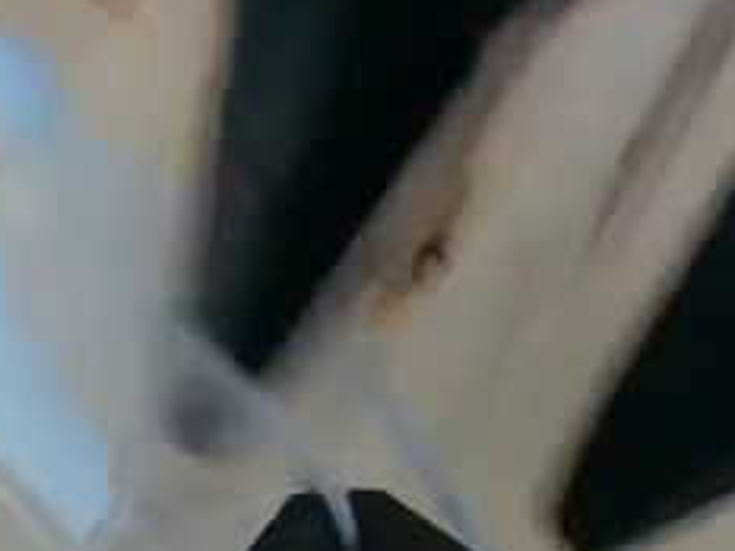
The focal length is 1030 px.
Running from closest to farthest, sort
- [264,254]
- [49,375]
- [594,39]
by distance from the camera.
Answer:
[264,254]
[49,375]
[594,39]

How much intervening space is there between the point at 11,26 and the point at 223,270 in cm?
15.2

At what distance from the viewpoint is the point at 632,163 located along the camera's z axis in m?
0.239

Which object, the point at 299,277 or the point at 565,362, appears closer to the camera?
the point at 299,277

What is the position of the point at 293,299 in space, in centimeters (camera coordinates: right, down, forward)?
(-0.7, 0.2, 9.9)

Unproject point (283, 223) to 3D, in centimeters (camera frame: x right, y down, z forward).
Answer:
(-0.8, -0.5, 9.4)

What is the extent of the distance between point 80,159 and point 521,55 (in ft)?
0.332

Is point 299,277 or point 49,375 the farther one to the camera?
point 49,375

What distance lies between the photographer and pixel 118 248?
215 millimetres

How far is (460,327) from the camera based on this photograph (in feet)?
0.727

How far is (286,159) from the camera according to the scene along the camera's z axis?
0.091 meters

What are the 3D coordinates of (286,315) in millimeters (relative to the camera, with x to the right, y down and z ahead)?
(-8, 4, 100)

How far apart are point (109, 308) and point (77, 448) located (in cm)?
3.0

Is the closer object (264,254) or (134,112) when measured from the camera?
(264,254)

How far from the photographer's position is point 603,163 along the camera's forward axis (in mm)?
238

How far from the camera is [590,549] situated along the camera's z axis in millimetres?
137

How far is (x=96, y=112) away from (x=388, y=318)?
0.255ft

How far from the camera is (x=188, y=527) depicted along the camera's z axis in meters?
0.201

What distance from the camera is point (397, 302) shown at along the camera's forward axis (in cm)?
22.1

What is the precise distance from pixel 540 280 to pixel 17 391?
0.113 metres

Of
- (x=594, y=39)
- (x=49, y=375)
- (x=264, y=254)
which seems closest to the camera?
(x=264, y=254)

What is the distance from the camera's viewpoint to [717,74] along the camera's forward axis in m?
0.249

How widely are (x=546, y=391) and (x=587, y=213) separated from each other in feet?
0.134
